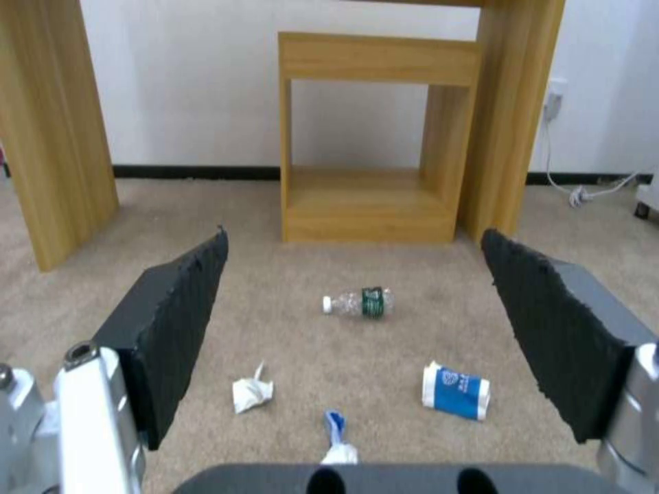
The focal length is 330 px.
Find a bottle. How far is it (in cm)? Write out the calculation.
Pixel: (360, 302)
Edges: (322, 302), (393, 302)
Span in the image = 393 - 322 = 71 px
Physical span ≈ 17.5 cm
Depth = focal length · physical span / span in the image = 330 · 17.5 / 71 = 81.3 cm
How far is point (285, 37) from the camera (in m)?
0.898
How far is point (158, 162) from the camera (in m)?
1.458
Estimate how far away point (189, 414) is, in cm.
61.1
